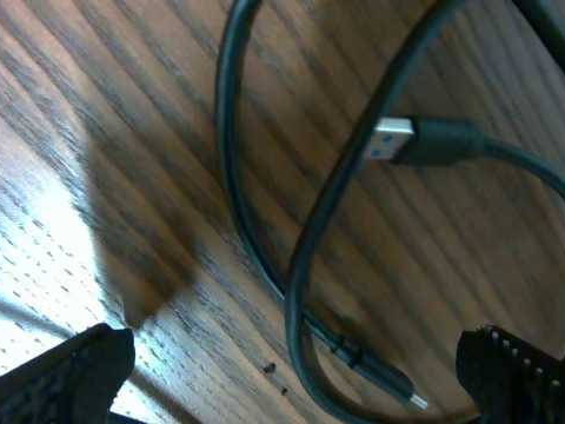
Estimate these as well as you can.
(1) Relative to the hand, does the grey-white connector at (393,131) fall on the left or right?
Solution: right
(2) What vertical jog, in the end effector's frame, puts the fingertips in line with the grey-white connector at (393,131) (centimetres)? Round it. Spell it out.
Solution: five centimetres up
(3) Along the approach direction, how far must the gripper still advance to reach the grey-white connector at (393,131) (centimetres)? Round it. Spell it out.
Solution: three centimetres
